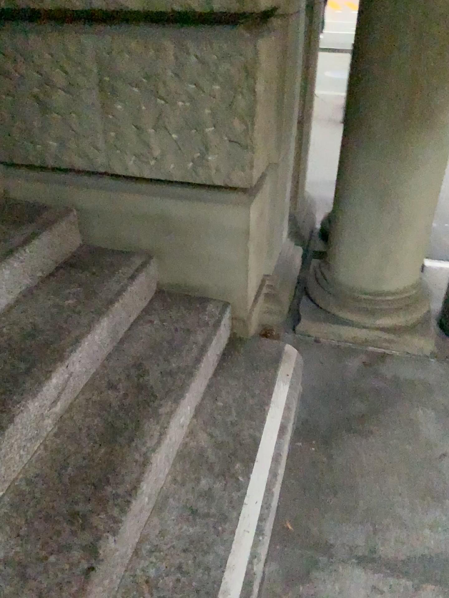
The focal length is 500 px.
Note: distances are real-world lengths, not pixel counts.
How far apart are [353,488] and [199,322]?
755mm

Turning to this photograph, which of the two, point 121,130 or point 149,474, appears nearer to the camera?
point 149,474

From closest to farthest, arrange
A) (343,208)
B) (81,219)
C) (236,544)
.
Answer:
(236,544) → (81,219) → (343,208)

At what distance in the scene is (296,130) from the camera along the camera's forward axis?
252 centimetres

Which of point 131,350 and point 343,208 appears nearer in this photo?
point 131,350

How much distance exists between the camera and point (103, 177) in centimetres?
185

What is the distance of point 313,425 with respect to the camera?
1801mm

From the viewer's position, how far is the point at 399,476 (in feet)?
5.28

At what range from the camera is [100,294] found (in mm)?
1677

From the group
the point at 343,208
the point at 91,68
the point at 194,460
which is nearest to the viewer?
the point at 194,460

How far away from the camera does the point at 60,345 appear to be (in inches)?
56.1

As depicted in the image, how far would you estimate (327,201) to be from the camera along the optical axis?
3004 mm

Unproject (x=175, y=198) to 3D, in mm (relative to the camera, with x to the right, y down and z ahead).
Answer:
(-173, -338, 1780)

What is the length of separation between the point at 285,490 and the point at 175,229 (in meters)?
0.98

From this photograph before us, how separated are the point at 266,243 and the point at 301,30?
3.30ft

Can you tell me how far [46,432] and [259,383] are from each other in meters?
0.73

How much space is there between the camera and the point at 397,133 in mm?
1785

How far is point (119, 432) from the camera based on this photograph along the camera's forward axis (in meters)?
1.38

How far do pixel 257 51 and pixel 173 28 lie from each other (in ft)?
0.88

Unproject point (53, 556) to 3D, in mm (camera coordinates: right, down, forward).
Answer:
(-370, 575, 1081)

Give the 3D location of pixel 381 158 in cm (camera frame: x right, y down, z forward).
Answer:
(59, -50, 185)

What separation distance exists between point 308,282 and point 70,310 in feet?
3.74

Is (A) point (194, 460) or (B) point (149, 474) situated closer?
(B) point (149, 474)
